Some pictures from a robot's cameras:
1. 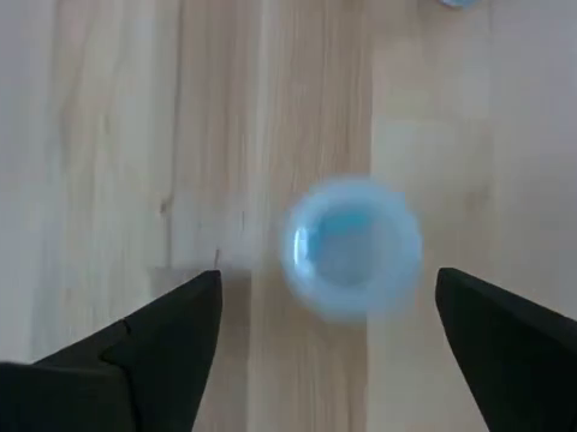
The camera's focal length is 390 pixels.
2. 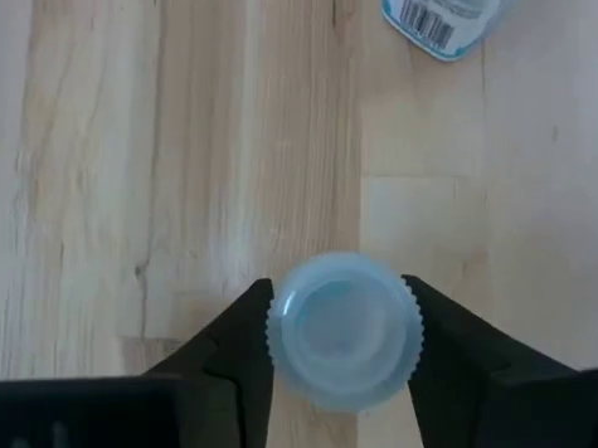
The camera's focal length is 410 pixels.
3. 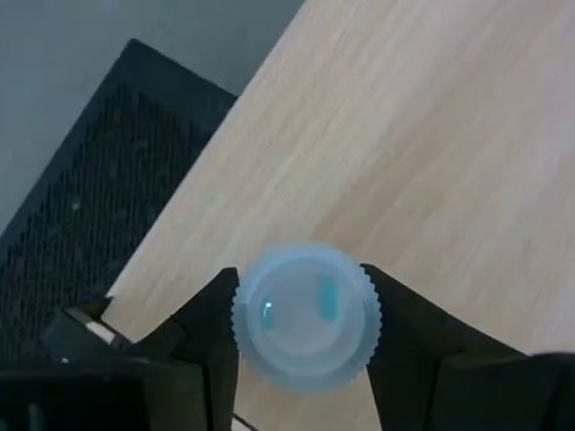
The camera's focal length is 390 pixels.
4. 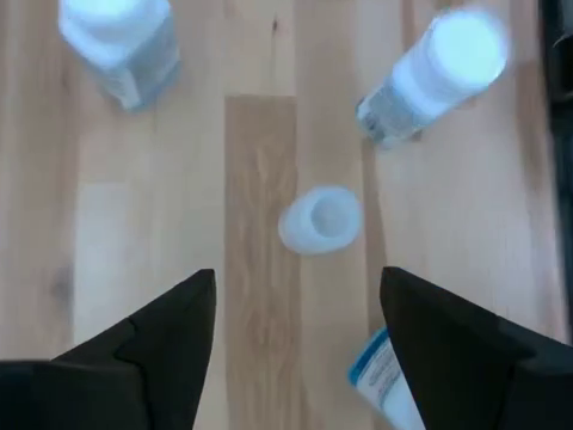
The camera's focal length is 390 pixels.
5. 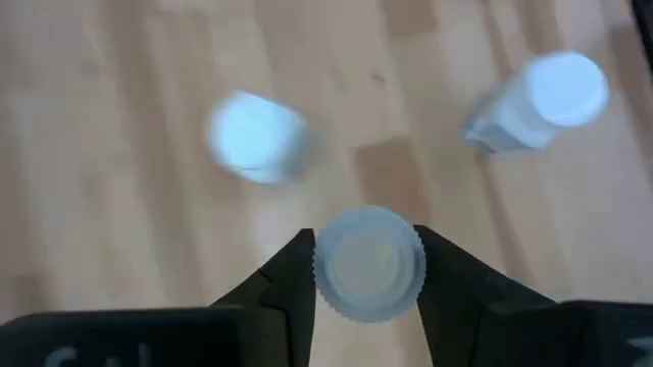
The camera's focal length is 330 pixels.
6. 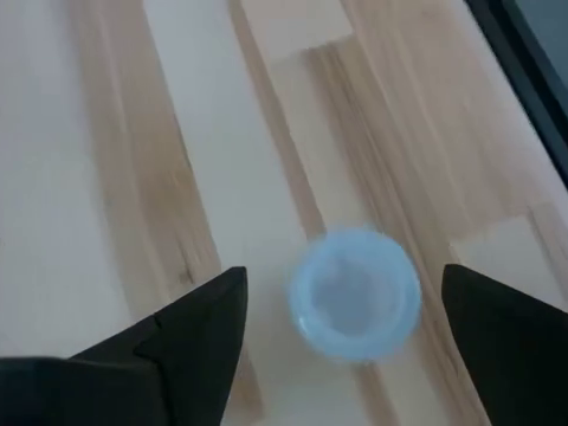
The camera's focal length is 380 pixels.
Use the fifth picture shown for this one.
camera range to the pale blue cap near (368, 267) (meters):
0.084
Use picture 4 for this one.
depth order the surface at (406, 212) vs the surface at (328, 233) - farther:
surface at (406, 212)
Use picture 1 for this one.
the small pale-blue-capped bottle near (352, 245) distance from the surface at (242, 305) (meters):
0.047
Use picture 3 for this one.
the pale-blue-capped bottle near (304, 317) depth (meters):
0.084
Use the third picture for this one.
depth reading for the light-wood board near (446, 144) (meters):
0.143
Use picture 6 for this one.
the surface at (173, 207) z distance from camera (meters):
0.158
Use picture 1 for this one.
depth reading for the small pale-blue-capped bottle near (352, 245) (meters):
0.143
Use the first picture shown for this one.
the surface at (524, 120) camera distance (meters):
0.141
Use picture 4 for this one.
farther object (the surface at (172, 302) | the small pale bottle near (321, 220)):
small pale bottle near (321, 220)
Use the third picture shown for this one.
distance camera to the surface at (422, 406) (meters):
0.066
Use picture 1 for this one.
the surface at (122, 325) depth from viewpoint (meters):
0.072
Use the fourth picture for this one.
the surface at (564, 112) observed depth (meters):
0.281
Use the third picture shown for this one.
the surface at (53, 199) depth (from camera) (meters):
0.545
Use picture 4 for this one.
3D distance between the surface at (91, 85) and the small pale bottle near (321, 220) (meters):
0.162
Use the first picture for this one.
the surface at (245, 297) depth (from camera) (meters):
0.146
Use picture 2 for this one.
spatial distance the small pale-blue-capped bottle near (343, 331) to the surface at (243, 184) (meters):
0.078
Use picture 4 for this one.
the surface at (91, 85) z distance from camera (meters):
0.229
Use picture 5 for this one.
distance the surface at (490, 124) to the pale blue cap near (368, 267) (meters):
0.170
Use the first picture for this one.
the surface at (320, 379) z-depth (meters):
0.141
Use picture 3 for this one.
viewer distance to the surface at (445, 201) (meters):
0.141
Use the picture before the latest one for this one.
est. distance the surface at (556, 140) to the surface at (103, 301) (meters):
0.373
